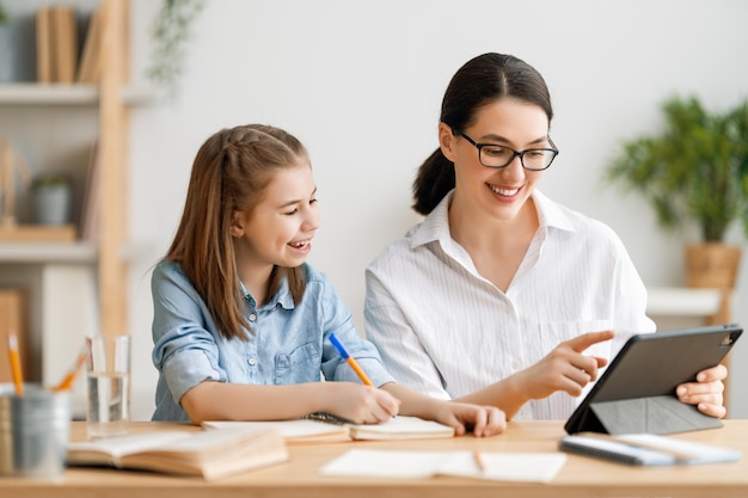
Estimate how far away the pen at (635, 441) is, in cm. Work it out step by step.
Opposite edges: (565, 437), (700, 452)
Real size across the view: about 17.1 cm
Size in the image = sqrt((700 - 565)^2 + (452 - 437)^2) = 136 px
Focal length: about 1710 px
Distance from the camera = focal length * real size / size in the image = 1710 * 17.1 / 136 = 215.0 cm
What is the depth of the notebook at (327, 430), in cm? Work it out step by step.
Opposite edges: (207, 428), (453, 430)
Real size across the view: about 32.6 cm
Size in the image = sqrt((453 - 207)^2 + (430 - 428)^2) = 246 px
Distance from the camera = focal length * real size / size in the image = 1710 * 32.6 / 246 = 226.6 cm
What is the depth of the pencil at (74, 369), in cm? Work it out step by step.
Opposite edges: (87, 349), (54, 392)
Real size across the view: about 6.6 cm
Size in the image = sqrt((87 - 54)^2 + (392 - 349)^2) = 54 px
Distance from the camera = focal length * real size / size in the image = 1710 * 6.6 / 54 = 209.0 cm
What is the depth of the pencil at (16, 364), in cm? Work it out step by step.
Opposite edges: (11, 333), (20, 396)
Real size across the view: about 7.7 cm
Size in the image = sqrt((20 - 11)^2 + (396 - 333)^2) = 64 px
Distance from the camera = focal length * real size / size in the image = 1710 * 7.7 / 64 = 205.7 cm
